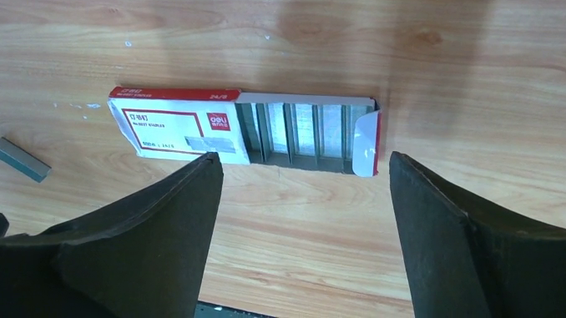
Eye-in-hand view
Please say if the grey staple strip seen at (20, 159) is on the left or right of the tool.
left
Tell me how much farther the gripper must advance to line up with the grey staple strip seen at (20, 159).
4.5 cm
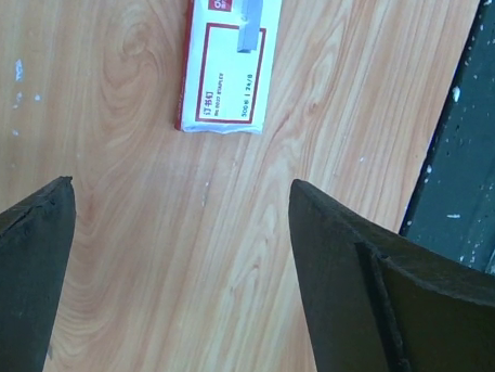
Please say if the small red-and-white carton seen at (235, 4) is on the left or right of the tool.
right
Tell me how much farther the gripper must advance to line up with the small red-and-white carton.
8.4 cm
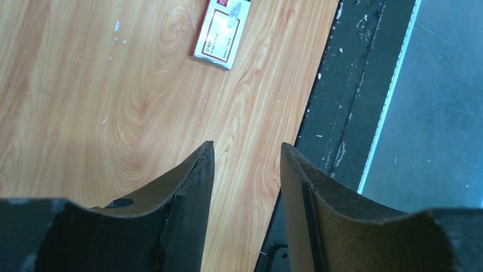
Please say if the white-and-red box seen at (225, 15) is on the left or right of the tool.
left
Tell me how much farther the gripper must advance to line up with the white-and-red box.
15.7 cm
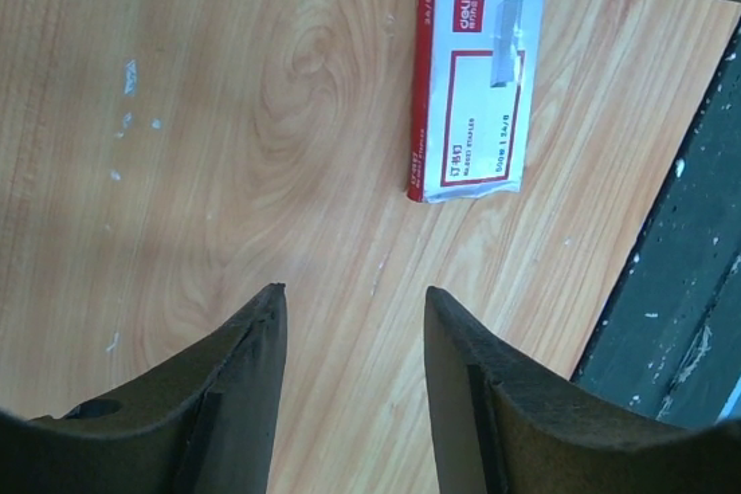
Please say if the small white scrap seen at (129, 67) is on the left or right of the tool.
left
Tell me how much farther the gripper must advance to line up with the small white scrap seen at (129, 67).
4.8 cm
